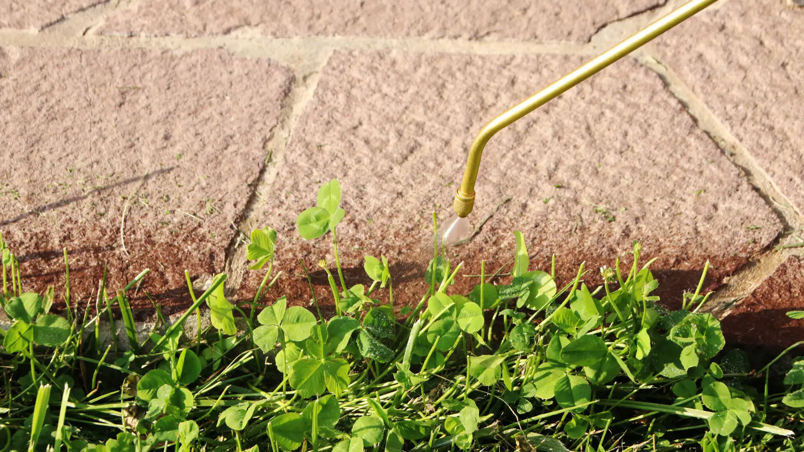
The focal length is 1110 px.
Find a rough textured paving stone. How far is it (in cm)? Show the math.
Position in the image: (526, 165)
Edges: (284, 157), (759, 197)
Span in pixels = sqrt((759 - 284)^2 + (197 - 157)^2) = 477 px
True span ≈ 23.3 cm
Depth = focal length * true span / span in pixels = 1110 * 23.3 / 477 = 54.2 cm
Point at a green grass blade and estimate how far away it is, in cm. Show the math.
Position in the image: (128, 321)
Edges: (120, 290), (136, 352)
Span in pixels = sqrt((136 - 120)^2 + (352 - 290)^2) = 64 px
True span ≈ 2.7 cm
Depth = focal length * true span / span in pixels = 1110 * 2.7 / 64 = 46.8 cm
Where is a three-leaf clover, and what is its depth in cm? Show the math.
Position in the image: (321, 212)
Edges: (305, 239), (340, 185)
Span in pixels = sqrt((340 - 305)^2 + (239 - 185)^2) = 64 px
True span ≈ 2.7 cm
Depth = focal length * true span / span in pixels = 1110 * 2.7 / 64 = 46.8 cm
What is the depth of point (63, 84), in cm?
57.8
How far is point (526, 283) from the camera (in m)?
0.466
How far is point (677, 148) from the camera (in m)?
0.555
